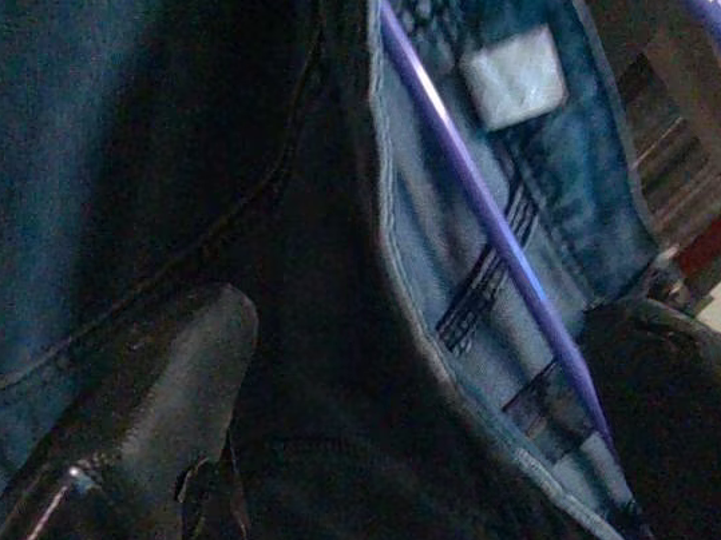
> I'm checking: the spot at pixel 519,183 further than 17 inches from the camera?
no
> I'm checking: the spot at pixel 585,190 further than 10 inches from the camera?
no
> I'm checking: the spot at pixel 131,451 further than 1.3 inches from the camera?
yes
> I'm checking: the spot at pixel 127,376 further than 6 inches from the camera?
no
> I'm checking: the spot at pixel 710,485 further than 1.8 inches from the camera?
yes
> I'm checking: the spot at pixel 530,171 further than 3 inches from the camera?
yes
